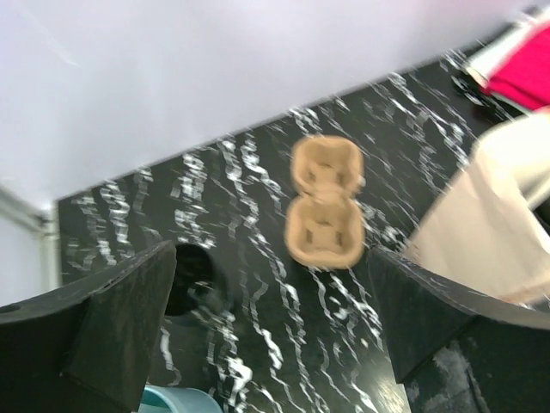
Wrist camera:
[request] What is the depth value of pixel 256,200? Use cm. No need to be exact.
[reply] It's 59cm away.
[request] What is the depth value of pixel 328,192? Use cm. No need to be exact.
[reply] It's 50cm away.
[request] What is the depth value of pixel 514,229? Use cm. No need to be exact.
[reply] It's 26cm away.
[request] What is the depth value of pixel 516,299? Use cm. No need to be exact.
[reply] It's 33cm away.
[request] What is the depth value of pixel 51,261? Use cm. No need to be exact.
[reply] It's 57cm away.
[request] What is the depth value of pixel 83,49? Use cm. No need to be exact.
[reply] It's 44cm away.
